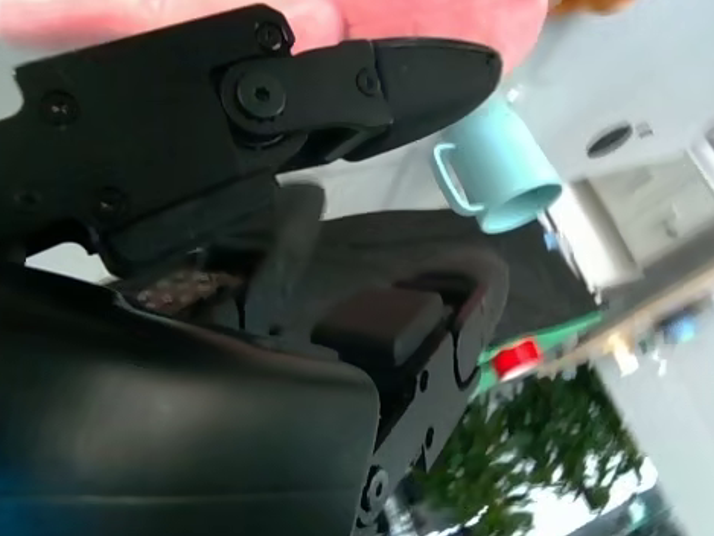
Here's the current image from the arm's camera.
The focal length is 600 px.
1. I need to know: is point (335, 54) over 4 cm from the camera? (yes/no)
Yes.
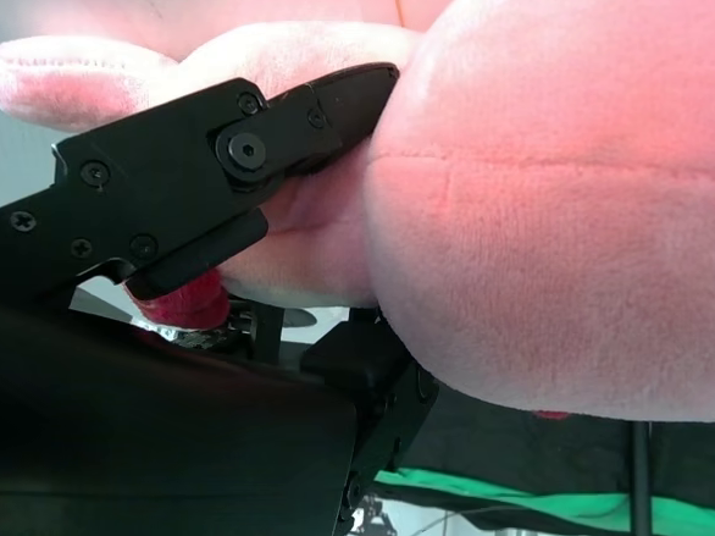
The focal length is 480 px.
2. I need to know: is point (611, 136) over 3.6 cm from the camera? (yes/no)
Yes.
